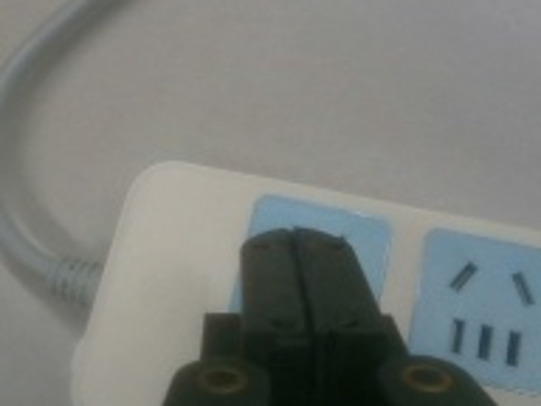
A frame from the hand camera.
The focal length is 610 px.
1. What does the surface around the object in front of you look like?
A plain greyish surface
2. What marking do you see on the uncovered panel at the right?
Dark slots, two of them slanted
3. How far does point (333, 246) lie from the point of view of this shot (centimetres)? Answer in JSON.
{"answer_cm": 11.5}
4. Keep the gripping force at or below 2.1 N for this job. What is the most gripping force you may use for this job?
I may use at most 2.1 N of gripping force.
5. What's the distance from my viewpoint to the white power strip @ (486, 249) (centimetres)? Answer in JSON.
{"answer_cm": 14.7}
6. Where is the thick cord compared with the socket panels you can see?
The cord is to the left of the socket panels.
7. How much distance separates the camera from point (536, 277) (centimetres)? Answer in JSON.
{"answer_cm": 14.4}
